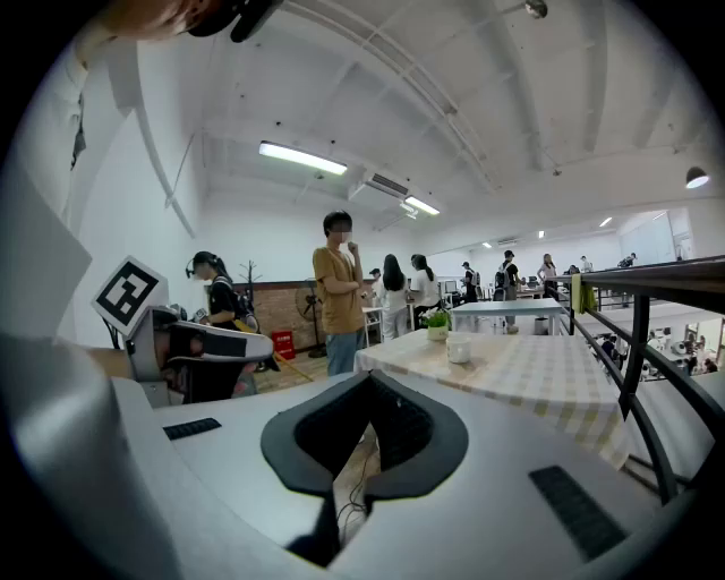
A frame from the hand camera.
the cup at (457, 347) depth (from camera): 56 cm
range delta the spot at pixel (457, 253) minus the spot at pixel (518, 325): 225 cm
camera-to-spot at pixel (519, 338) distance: 64 cm
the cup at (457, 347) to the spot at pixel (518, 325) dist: 310 cm
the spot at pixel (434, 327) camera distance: 84 cm
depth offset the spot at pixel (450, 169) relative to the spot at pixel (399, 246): -185 cm
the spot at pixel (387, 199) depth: 283 cm
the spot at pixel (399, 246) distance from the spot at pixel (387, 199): 183 cm
